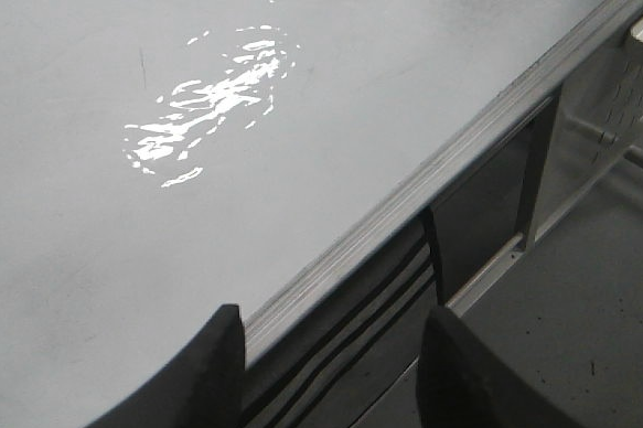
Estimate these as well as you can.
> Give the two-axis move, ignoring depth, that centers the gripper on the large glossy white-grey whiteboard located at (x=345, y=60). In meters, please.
0.010 m right, 0.036 m up.
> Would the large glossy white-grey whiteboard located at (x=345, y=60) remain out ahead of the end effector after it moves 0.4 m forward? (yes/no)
No.
